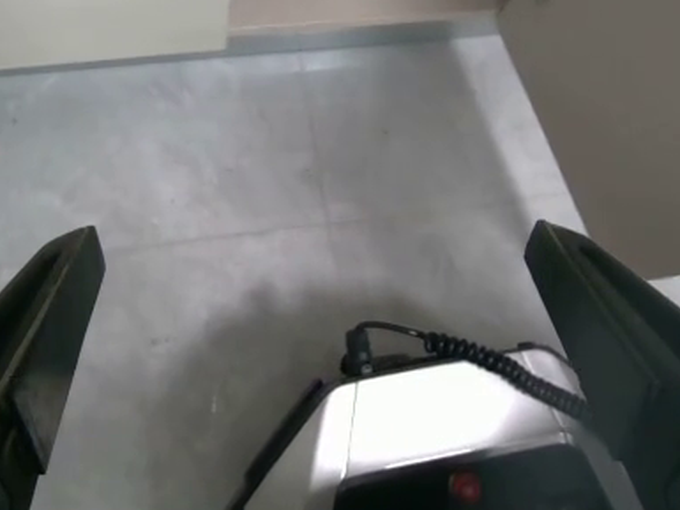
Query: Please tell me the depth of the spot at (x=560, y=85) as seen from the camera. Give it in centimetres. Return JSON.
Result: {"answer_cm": 76.1}
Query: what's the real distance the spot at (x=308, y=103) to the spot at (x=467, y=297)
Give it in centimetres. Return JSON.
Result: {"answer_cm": 37.4}
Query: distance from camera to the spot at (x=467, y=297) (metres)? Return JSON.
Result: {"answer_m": 0.872}
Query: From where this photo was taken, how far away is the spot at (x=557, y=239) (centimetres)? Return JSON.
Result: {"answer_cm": 17.5}
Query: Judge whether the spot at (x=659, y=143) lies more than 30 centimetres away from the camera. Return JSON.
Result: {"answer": true}
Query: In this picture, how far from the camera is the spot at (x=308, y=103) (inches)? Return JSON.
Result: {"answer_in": 34.3}
